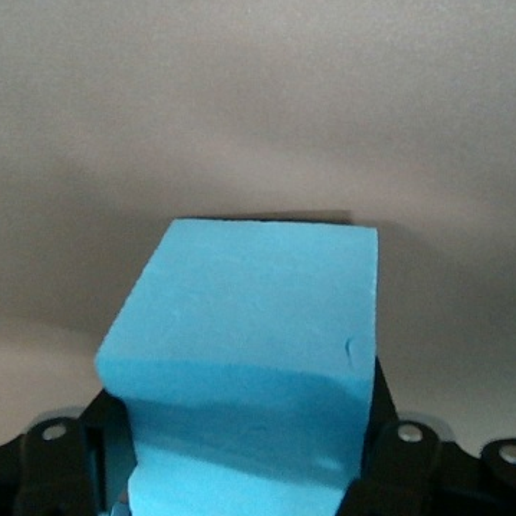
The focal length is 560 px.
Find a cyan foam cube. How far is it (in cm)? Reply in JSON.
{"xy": [236, 354], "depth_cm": 12.1}
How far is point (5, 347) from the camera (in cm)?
18.5
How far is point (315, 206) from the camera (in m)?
0.17
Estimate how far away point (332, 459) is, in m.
0.12
